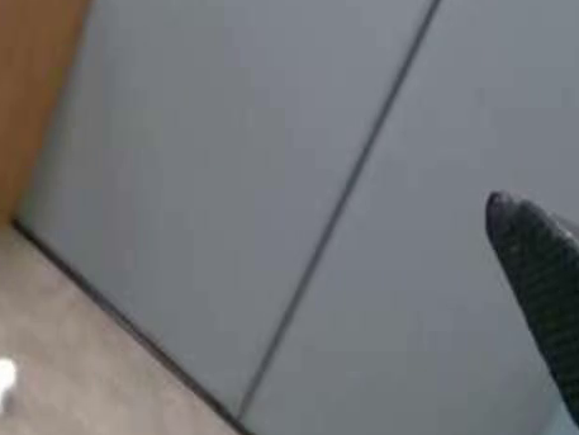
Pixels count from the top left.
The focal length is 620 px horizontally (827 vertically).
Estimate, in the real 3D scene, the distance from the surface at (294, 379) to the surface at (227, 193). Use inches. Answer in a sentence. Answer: The 3D distance between the surface at (294, 379) and the surface at (227, 193) comes to 9.6 in.
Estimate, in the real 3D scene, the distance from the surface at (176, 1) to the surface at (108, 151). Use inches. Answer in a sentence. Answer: The 3D distance between the surface at (176, 1) and the surface at (108, 151) comes to 8.3 in.
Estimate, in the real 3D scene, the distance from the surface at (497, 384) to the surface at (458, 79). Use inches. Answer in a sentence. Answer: The 3D distance between the surface at (497, 384) and the surface at (458, 79) comes to 13.6 in.
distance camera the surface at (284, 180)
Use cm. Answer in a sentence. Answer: The surface at (284, 180) has a depth from the camera of 94.4 cm.
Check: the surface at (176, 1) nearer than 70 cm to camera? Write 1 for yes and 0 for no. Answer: 0
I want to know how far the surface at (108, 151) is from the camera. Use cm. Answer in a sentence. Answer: The surface at (108, 151) lies at roughly 96.8 cm from the camera.
